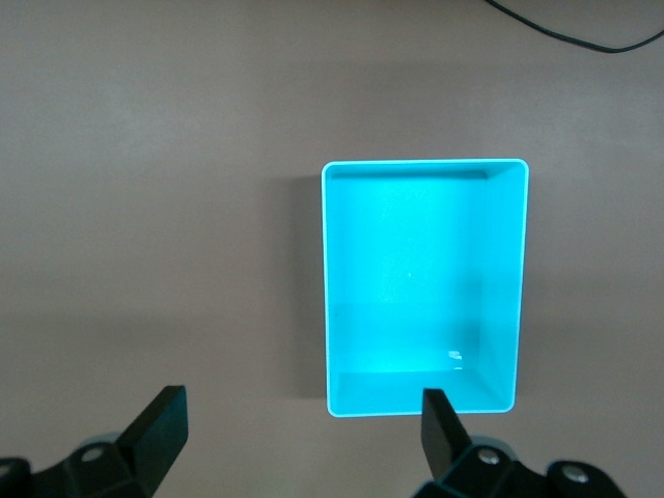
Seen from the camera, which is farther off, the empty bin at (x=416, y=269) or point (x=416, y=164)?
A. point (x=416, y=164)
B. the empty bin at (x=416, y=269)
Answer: B
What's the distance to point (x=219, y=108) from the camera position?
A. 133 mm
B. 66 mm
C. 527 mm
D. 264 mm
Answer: C
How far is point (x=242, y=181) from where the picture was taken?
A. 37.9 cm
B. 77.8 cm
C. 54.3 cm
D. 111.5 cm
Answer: C
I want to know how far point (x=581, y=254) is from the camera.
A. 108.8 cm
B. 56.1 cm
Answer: B
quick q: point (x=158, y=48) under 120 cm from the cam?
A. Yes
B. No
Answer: A
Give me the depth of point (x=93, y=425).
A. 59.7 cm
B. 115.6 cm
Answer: A
